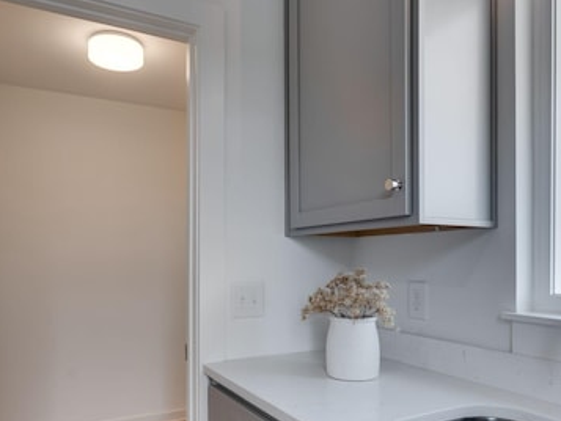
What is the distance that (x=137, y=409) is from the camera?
3.14m

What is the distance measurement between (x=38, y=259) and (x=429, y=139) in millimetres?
2681

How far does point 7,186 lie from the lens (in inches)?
114

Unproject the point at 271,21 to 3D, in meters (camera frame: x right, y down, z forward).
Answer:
(-0.04, -0.67, 1.74)

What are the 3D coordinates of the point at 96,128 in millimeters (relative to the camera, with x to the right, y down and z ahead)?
(-1255, -550, 3205)

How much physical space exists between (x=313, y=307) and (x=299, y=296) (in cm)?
30

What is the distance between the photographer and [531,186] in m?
1.27

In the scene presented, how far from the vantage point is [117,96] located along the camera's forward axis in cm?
320

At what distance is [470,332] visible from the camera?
1316mm

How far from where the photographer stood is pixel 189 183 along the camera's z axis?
1.57m

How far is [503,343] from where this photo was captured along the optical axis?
122 cm

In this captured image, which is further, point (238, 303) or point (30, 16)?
point (30, 16)

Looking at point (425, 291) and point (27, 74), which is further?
point (27, 74)

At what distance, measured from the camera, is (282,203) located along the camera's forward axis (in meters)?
1.68

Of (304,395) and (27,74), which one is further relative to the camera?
(27,74)

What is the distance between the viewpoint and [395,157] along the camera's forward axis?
3.91 feet

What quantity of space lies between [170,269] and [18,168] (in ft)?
3.86

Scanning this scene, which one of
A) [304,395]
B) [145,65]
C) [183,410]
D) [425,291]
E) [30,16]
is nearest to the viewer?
[304,395]

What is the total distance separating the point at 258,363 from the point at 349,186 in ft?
2.12

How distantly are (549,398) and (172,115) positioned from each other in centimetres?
302

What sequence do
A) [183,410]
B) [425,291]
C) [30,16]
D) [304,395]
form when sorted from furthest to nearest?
[183,410] → [30,16] → [425,291] → [304,395]

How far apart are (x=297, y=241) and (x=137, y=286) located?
1939mm

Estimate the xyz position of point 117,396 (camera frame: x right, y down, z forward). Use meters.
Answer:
(-1.14, 1.30, 3.09)
